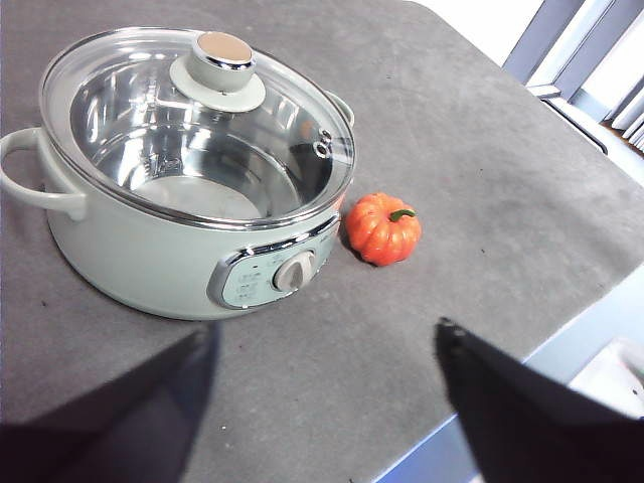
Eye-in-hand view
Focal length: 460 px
Would shifting the lid a little to the right in the picture bring it closer to the pumpkin there?
[A] no
[B] yes
Answer: B
Would it be a mistake to describe the lid as being to the left of the pumpkin in this photo?
[A] yes
[B] no
Answer: B
Suppose the right arm holds the lid and the left arm holds the pumpkin, each across its width. Which arm has its fingers closer together, right arm or left arm?
[A] left arm
[B] right arm
Answer: A
Suppose you stand behind the camera facing the same way. Which shoulder, right or left, is the pot at (x=195, y=158) closer to?
[A] right
[B] left
Answer: B
